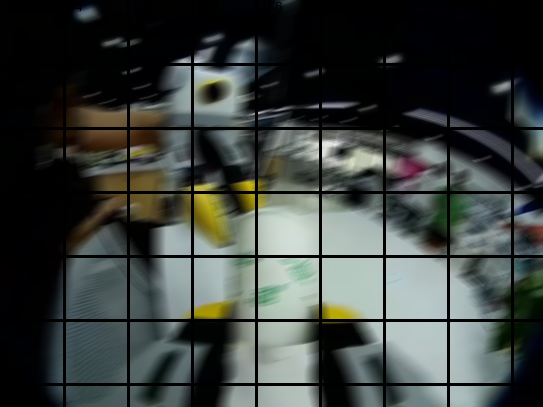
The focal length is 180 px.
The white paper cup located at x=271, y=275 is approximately 0.05 m in width.
